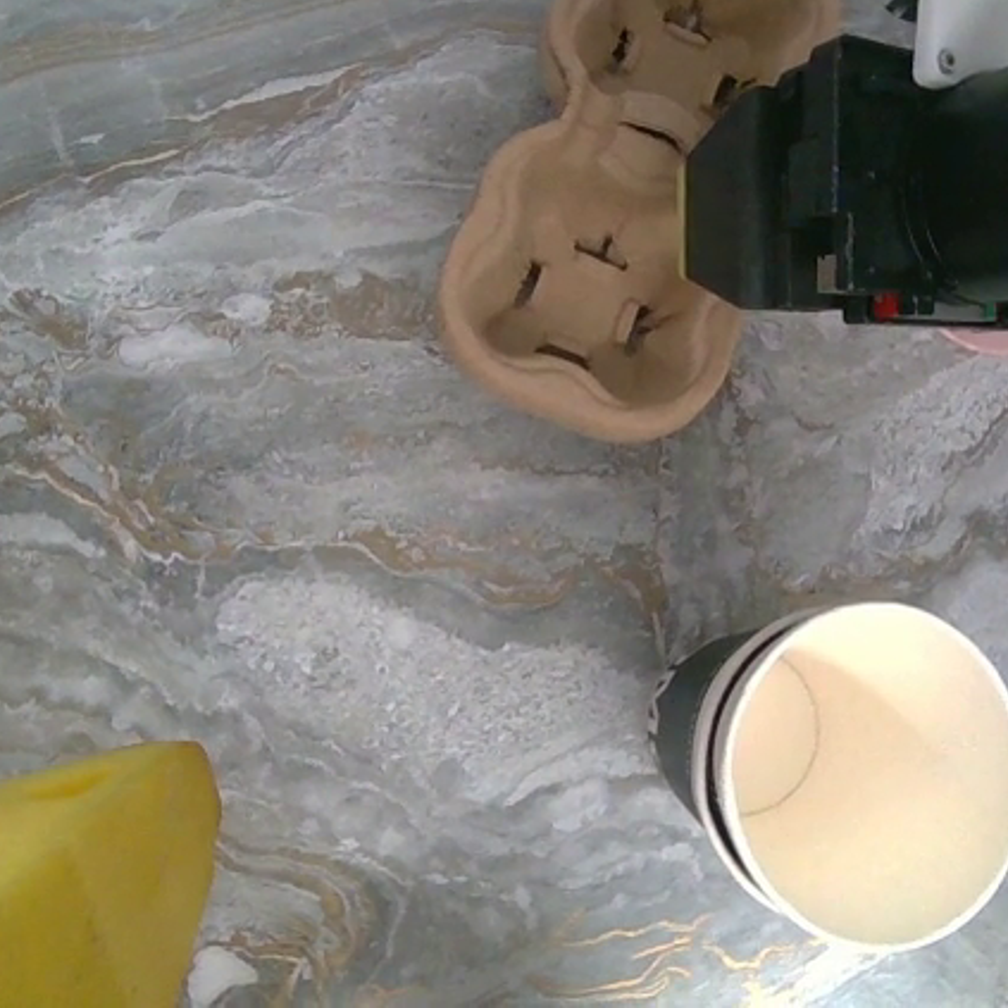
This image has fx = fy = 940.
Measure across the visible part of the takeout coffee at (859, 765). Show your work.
Physical size ~ 9.1 cm
Endpoints: (761, 630), (971, 919)
Size in pixels = sqrt((971 - 761)**2 + (919 - 630)**2) = 357 px
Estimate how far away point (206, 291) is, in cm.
35.4
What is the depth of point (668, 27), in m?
0.39
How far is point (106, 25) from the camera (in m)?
0.36
